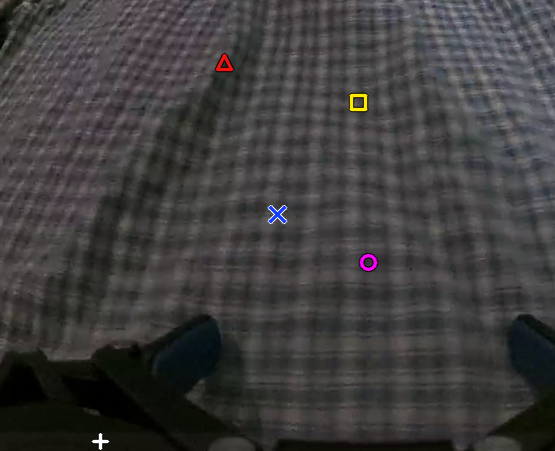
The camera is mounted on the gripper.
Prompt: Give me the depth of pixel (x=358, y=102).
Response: The depth is 21.3 centimetres.

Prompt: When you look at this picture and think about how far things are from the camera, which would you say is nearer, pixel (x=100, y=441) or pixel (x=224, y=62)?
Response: That's pixel (x=100, y=441).

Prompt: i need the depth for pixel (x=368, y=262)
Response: Roughly 16.2 centimetres.

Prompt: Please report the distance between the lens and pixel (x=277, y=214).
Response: I'd estimate 18.1 centimetres.

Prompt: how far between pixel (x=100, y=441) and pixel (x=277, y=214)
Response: ~13.0 centimetres

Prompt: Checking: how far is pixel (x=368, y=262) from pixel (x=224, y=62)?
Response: 13.5 centimetres or so.

